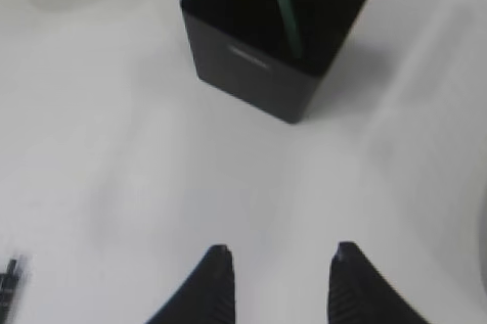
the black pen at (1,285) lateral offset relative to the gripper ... 15.4 cm to the left
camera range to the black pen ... 28.5 cm
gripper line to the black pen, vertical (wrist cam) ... 11.3 cm down
